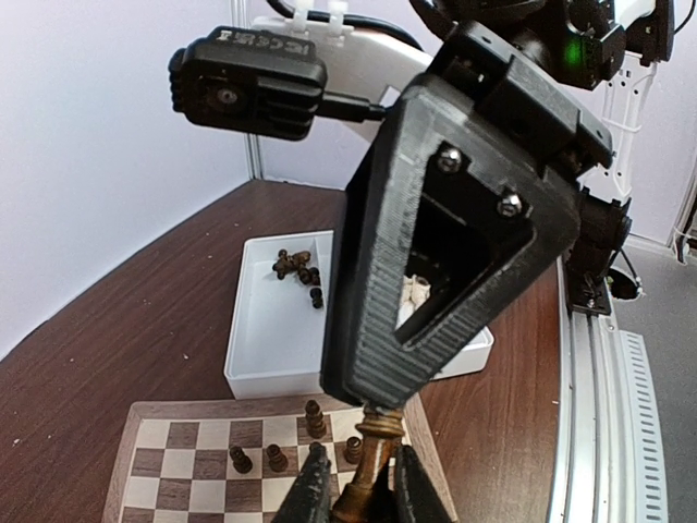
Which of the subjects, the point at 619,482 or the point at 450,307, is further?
the point at 619,482

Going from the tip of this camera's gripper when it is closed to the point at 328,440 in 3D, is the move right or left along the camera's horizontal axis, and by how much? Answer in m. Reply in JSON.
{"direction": "left", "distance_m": 0.027}

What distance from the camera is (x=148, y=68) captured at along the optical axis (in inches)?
21.31

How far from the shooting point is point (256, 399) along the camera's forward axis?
324 millimetres

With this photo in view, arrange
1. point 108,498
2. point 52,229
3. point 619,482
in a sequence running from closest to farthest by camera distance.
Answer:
point 108,498
point 619,482
point 52,229

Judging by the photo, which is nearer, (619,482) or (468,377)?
(619,482)

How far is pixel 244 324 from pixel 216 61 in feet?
1.20

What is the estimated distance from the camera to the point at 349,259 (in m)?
0.12

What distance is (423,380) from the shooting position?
86 millimetres

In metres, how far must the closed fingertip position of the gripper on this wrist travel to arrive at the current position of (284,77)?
0.11

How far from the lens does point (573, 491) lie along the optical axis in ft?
0.82

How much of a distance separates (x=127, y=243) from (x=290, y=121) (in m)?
0.65

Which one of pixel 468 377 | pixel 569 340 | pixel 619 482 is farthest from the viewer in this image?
pixel 569 340

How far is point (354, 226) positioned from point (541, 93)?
0.08m

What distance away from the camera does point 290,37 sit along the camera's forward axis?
10.2cm

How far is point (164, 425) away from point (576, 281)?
21.99 inches

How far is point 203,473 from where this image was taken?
25.7 cm

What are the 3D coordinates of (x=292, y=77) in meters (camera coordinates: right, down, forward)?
(-0.020, -0.058, 0.098)

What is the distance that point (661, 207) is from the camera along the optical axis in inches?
22.21

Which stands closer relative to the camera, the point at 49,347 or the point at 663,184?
the point at 49,347

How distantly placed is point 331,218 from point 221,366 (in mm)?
374

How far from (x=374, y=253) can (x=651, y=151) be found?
746mm

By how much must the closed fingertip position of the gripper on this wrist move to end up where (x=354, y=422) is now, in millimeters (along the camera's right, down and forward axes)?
(-5, 78, 212)

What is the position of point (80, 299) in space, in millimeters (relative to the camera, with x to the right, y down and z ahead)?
(-461, 42, 486)

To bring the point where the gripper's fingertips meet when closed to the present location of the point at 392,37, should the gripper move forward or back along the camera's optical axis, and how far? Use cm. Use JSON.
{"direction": "forward", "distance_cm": 2.0}

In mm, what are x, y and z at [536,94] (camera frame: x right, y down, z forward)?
(50, -51, 88)

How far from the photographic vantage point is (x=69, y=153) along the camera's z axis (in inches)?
17.68
